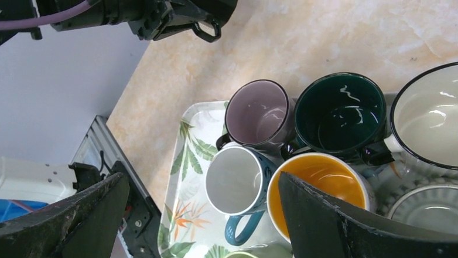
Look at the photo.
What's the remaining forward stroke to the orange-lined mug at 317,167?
around 0.059 m
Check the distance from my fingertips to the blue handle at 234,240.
around 0.189 m
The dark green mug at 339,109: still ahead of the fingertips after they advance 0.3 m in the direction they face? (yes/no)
no
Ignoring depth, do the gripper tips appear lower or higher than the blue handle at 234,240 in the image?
higher
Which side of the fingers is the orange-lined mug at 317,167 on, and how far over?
0.109 m right
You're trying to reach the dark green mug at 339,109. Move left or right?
right
